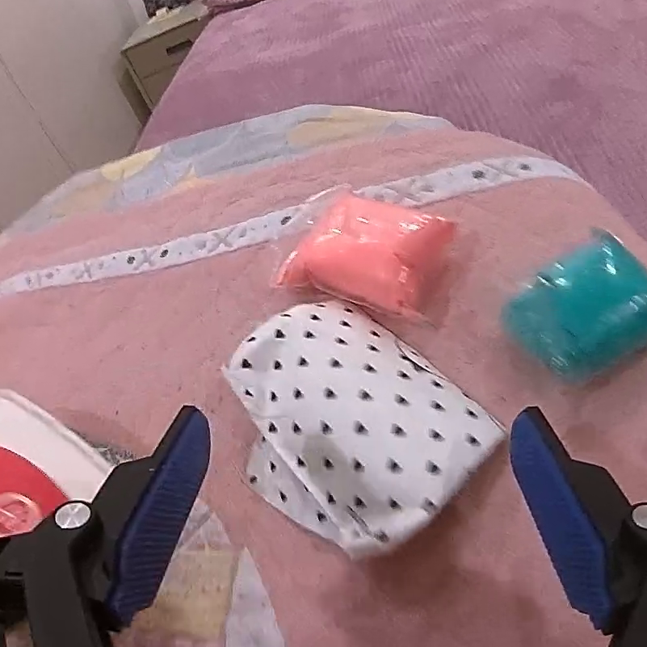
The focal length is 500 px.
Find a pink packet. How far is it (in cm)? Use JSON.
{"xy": [374, 258], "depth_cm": 17.8}
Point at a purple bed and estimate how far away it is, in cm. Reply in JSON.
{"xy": [568, 52], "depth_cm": 65.0}
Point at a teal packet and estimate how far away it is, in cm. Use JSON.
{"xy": [596, 314], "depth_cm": 14.1}
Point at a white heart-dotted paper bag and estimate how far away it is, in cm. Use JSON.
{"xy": [366, 439], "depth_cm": 13.3}
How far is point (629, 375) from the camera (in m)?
0.15
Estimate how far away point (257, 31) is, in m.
1.00
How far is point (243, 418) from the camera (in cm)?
17.8
